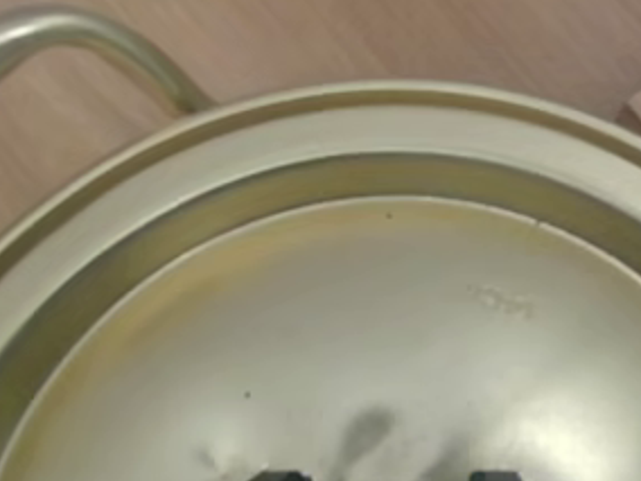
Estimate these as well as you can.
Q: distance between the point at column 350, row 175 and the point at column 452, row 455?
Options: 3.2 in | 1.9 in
1.9 in

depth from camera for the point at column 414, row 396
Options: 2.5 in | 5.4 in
5.4 in

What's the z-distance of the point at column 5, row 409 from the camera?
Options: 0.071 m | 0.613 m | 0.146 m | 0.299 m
0.146 m

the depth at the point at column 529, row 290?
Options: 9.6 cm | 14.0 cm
14.0 cm

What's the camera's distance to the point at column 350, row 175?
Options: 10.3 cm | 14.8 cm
14.8 cm

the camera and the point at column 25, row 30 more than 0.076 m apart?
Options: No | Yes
Yes

